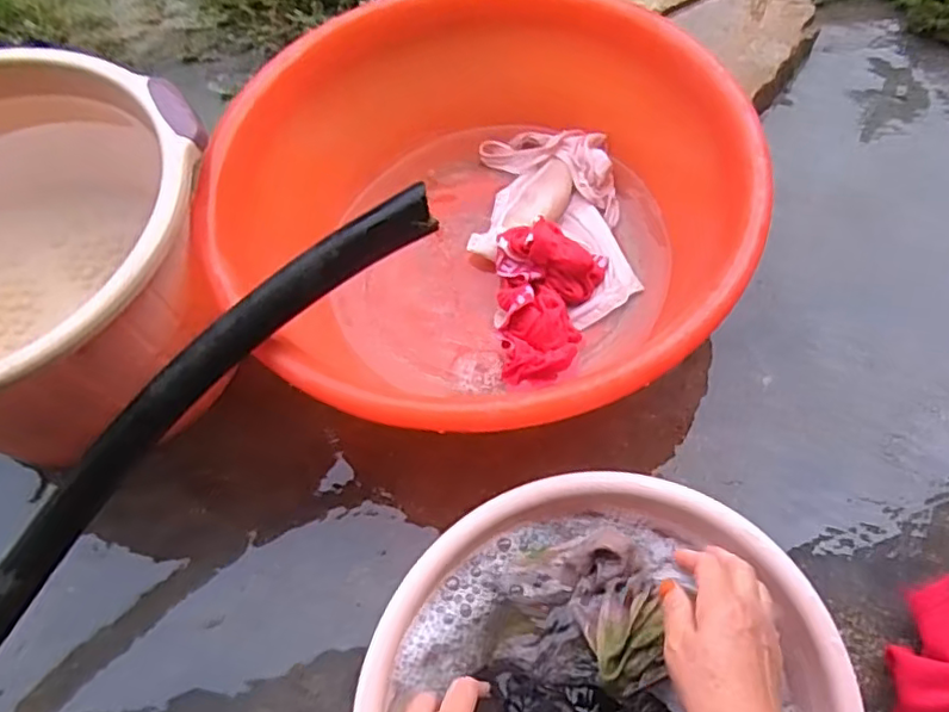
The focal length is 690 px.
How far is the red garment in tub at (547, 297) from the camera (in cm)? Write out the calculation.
Edges: (541, 218), (541, 382)
True size ≈ 17.4 cm
Apparent size = 382 − 218 = 164 px
Depth = focal length × true size ÷ apparent size = 690 × 17.4 ÷ 164 = 73.2 cm
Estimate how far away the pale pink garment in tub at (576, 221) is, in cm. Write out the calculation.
Edges: (577, 130), (577, 329)
True size ≈ 23.3 cm
Apparent size = 329 − 130 = 199 px
Depth = focal length × true size ÷ apparent size = 690 × 23.3 ÷ 199 = 80.8 cm
